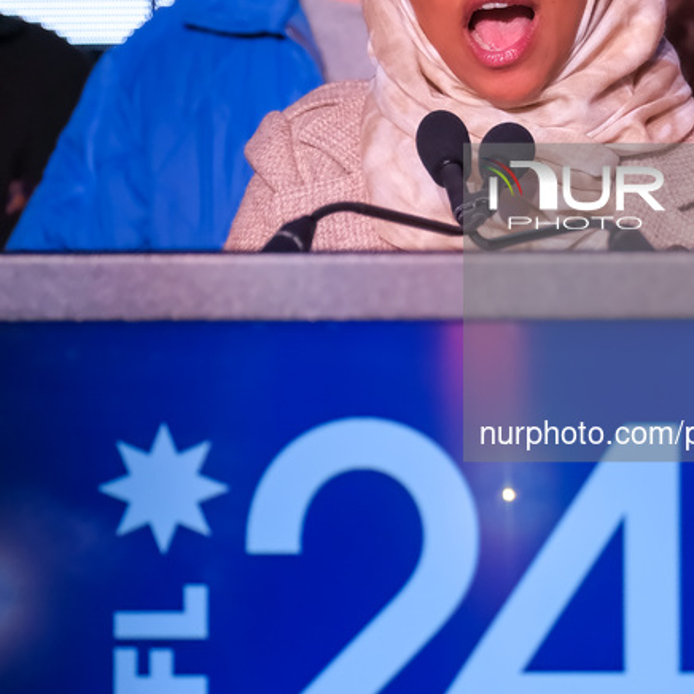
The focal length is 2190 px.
1. From the camera, how far is the spot at pixel (296, 425), in meters?
1.02
2. Given the black microphone at (446, 156) and the woman in white hijab at (513, 21), return the one closer to the camera.
black microphone
3. Guess how far the spot at pixel (193, 218) is from the lens. Measure in meters.
1.94
4. What distance separates the young man in black beanie at (258, 13) from the camera, in meters?
2.03
5. From the camera's point of view, is the spot at pixel (287, 486) more than 2 metres away?
no
6. Where along the depth axis is the spot at pixel (163, 54), counting from the camera, in meters?
2.01
7. Estimate the real-world distance between the black microphone at (446, 156) and the woman in white hijab at (513, 21). Measure in meters.
0.42
